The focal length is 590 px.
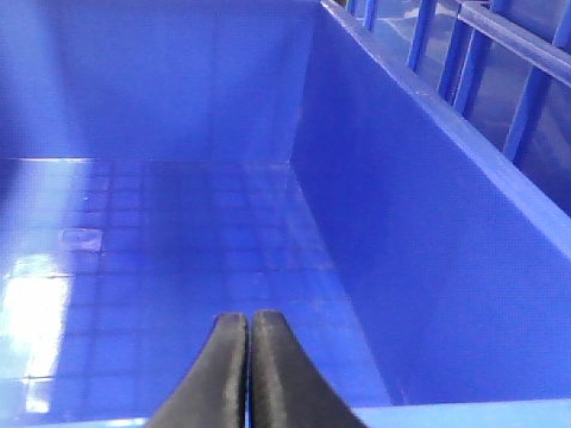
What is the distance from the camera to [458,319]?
0.962ft

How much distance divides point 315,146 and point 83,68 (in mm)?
221

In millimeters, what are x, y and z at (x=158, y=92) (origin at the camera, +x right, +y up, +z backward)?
(-119, 115, -550)

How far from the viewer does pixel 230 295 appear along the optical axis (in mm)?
427

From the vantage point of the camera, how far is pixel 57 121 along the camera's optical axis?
21.56 inches

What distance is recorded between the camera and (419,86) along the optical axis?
364mm

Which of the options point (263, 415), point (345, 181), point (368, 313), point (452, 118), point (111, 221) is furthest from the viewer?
point (111, 221)

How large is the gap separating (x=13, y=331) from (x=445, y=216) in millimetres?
275

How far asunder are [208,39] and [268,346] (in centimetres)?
47.2

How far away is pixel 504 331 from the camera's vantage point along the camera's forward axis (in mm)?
257

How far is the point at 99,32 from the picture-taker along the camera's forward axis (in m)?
0.509

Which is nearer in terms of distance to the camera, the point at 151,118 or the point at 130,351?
the point at 130,351

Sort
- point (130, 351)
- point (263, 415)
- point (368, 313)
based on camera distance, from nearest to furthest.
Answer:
point (263, 415) → point (130, 351) → point (368, 313)

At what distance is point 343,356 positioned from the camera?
0.390 metres

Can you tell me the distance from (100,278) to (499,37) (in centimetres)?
40.0

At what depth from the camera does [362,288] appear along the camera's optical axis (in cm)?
41.4

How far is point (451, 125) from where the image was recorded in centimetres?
31.6

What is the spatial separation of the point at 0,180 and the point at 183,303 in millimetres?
238

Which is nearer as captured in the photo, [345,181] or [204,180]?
[345,181]

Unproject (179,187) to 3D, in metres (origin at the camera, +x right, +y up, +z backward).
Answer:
(-0.100, 0.025, -0.552)

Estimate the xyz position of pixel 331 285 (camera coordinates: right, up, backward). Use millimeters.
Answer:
(34, -54, -450)

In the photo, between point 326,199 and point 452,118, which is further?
point 326,199

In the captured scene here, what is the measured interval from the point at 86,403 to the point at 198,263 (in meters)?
0.148
